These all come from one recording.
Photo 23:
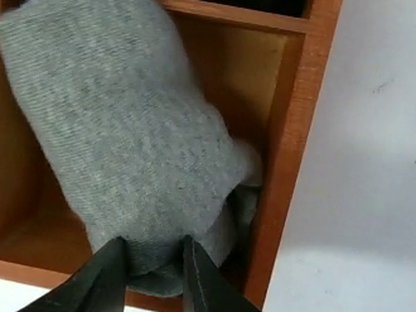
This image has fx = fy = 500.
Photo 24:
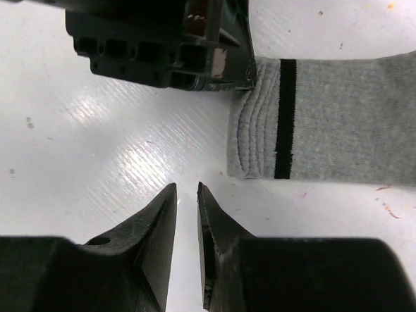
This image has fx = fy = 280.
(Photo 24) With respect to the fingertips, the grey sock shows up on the right side of the frame.
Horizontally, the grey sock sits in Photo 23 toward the left.
